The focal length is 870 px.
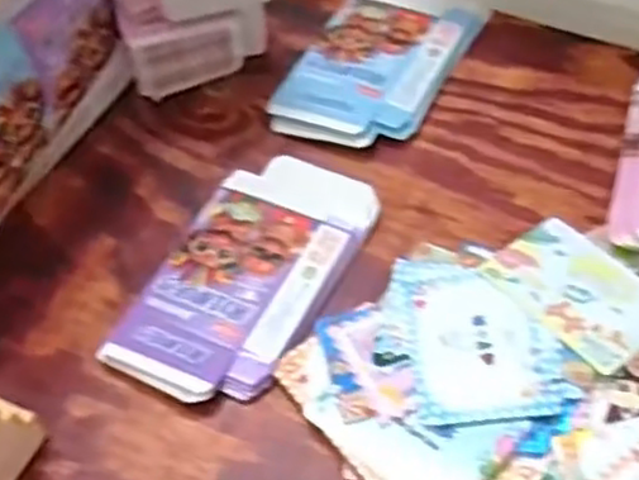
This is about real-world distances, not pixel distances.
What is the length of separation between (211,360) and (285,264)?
66mm

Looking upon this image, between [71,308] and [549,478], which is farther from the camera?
[71,308]

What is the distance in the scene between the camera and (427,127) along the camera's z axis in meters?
0.52

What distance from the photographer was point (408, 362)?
0.41m

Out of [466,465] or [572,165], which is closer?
[466,465]

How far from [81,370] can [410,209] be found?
0.641 ft

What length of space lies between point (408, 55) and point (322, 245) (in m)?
0.15

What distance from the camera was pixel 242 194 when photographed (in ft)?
1.61

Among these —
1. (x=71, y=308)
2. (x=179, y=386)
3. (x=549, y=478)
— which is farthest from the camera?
(x=71, y=308)

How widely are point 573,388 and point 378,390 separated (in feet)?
0.30

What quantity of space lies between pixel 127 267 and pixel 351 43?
0.20 m

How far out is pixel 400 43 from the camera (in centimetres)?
55.1

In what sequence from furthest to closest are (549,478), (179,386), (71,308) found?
(71,308) → (179,386) → (549,478)

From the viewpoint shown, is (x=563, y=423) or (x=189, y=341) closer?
(x=563, y=423)

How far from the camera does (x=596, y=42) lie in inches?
21.72

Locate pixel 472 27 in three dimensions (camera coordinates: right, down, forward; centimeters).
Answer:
(9.9, -13.8, 56.2)

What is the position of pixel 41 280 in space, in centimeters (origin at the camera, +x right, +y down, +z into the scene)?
(-14.9, 2.2, 47.2)

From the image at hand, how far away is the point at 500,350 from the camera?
1.347 ft

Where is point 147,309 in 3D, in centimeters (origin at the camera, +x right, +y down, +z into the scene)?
(-8.8, 3.6, 44.9)

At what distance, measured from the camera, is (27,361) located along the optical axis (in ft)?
1.45

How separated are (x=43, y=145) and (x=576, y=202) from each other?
0.30 m

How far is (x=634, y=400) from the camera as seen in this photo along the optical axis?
39.7cm

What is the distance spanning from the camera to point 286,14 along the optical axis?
0.59 meters
